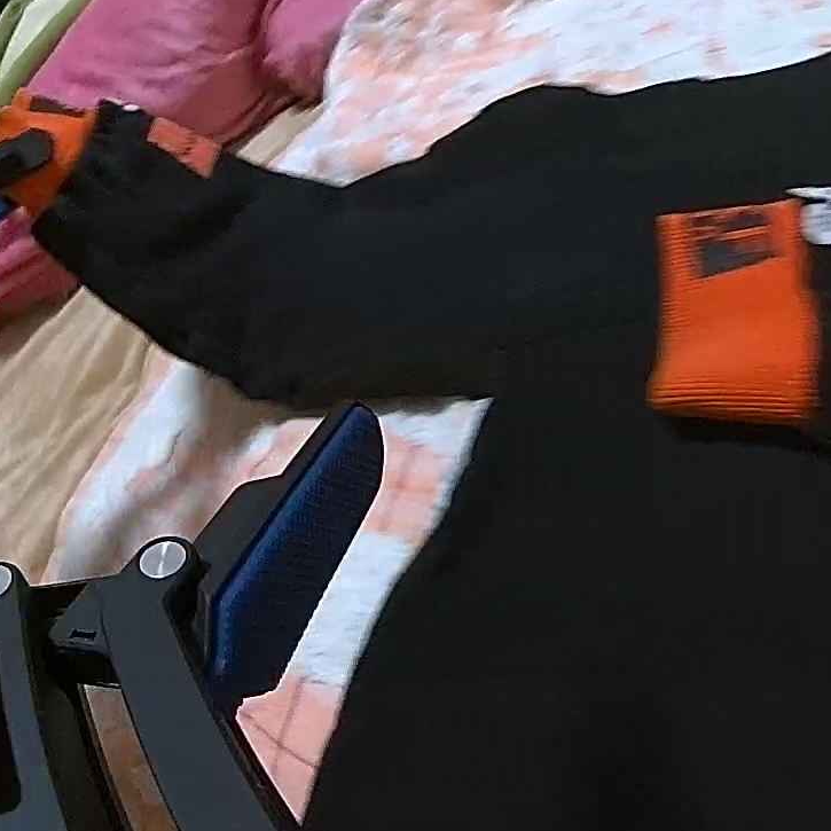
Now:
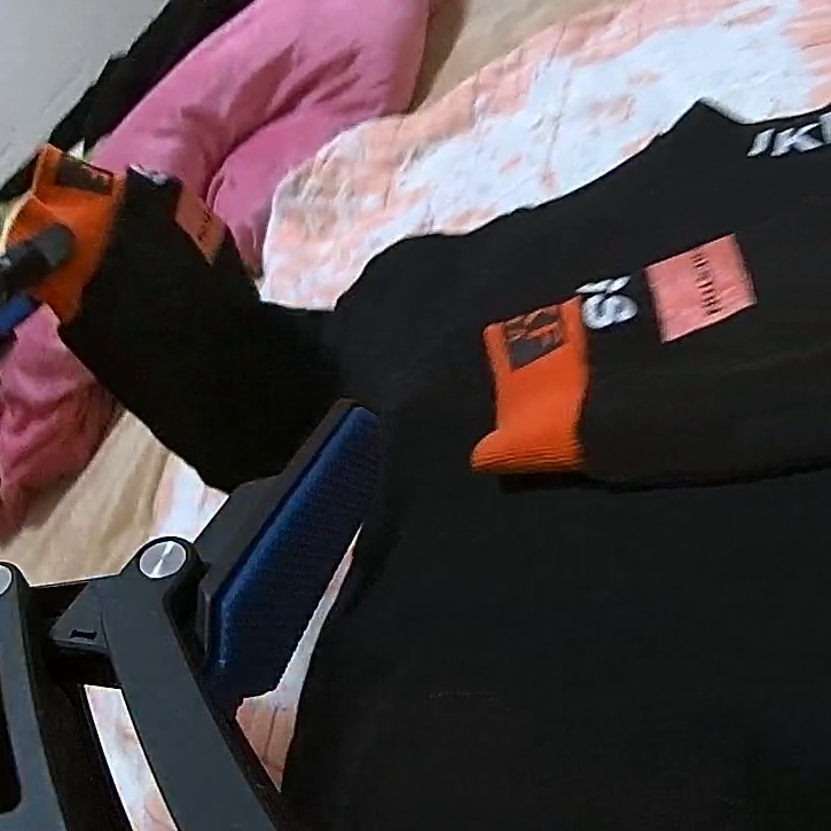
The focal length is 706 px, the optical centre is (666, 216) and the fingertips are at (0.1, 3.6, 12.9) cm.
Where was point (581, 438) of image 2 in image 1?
[813, 386]
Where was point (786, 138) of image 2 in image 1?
out of view
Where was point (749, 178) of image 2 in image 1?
out of view
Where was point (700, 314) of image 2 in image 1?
out of view
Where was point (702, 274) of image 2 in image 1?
out of view
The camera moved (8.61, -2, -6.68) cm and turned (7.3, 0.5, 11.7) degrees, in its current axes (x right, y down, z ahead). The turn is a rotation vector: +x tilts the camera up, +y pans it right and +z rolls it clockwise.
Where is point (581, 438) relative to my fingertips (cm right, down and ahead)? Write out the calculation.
Same point in image 1: (813, 386)
Lens distortion: small
Corrected for the turn = (813, 386) rotated by (-7.3, -0.5, -11.7) degrees = (854, 449)
Parallax in x = 854 − 581 = 273 px
Pixels from centre = 854 − 666 = 188 px
Depth = (focal length × move right − pixels from centre × move ahead) ÷ parallax = (706 × 8.61 − 188 × (-6.68)) ÷ 273 = (6078.66 − (-1255.84)) ÷ 273 = 7334.5 ÷ 273 = 26.9 cm
Right of the camera ≈ -3.4 cm
Down from the camera ≈ 8.8 cm
Offset = (right, down, depth) − fingertips = (-3.4, 8.8, 26.9) − (0.1, 3.6, 12.9) = (-3.5, 5.2, 14.0) cm
Would closing now pinch that exact spot? no
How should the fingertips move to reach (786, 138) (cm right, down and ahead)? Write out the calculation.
Same point in image 1: out of view, so can't triangulate
Depth by eye ≈ 36.7 cm
Right of the camera ≈ 6.4 cm
Down from the camera ≈ -4.1 cm
Offset = (right, down, depth) − fingertips = (6.4, -4.1, 36.7) − (0.1, 3.6, 12.9) = (6.3, -7.7, 23.8) cm
Would closing now pinch that exact spot? no
